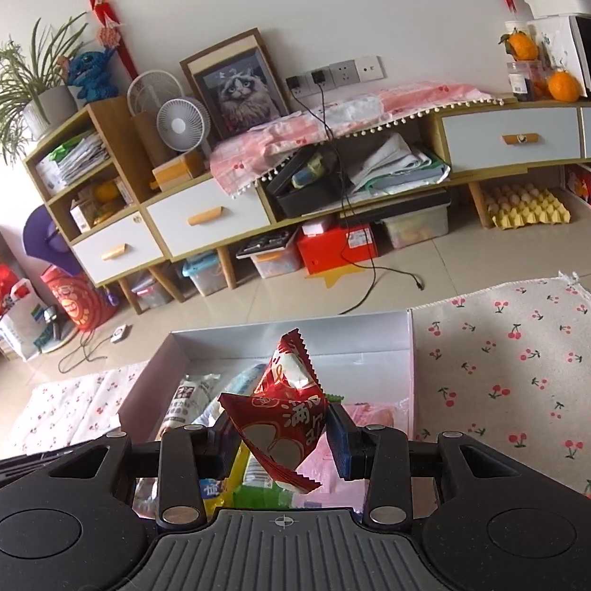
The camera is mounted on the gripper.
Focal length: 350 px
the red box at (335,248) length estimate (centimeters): 22.1
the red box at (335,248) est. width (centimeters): 11.7
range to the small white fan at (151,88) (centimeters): 94.8
